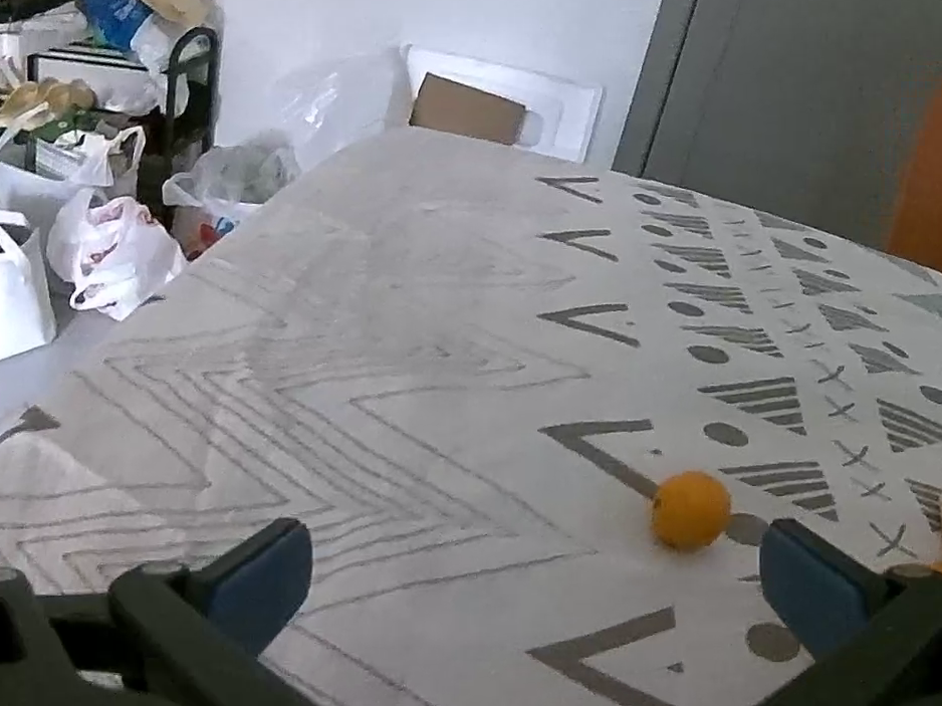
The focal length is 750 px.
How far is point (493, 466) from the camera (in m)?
0.238
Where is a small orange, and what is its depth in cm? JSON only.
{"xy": [689, 502], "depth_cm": 22.6}
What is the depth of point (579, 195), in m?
0.467
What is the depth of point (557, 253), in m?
0.385
